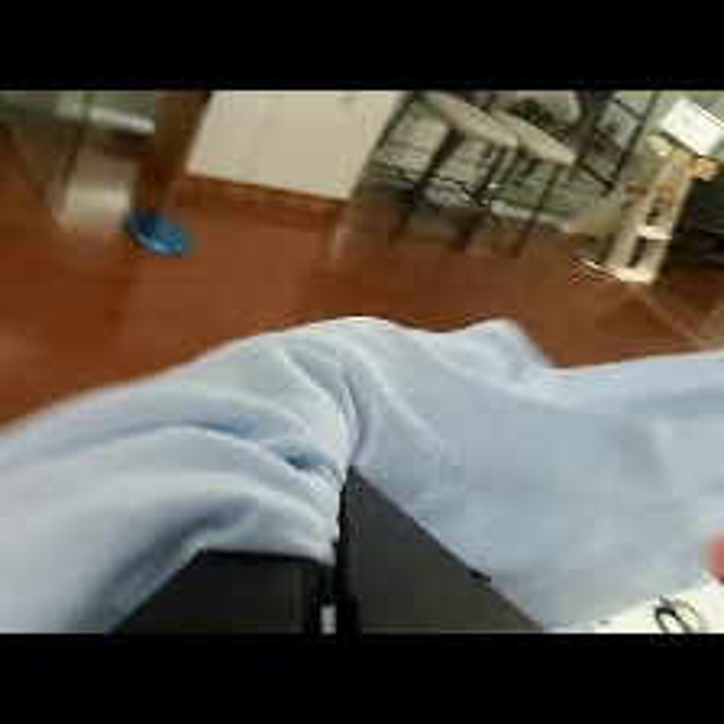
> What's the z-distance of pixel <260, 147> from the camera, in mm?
2717
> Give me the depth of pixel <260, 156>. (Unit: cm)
274.8
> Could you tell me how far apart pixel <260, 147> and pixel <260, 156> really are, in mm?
40
